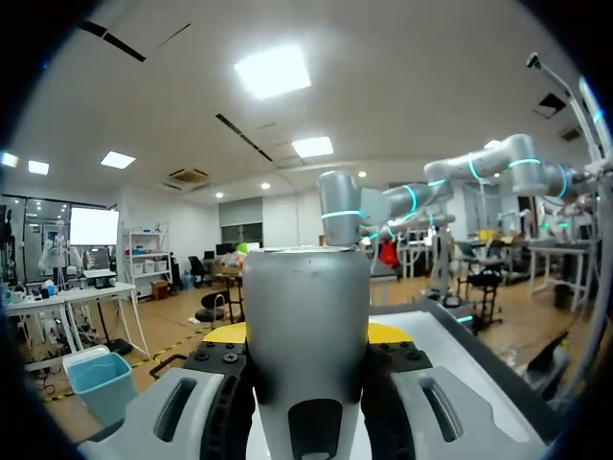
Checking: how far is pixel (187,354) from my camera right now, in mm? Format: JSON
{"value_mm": 1513}
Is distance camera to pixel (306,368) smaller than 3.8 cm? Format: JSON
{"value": false}
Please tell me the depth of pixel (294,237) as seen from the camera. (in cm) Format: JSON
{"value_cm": 513.0}
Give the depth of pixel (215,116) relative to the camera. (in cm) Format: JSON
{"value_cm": 195.8}
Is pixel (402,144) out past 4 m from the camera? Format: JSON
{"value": false}
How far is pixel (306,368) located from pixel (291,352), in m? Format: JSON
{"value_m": 0.009}
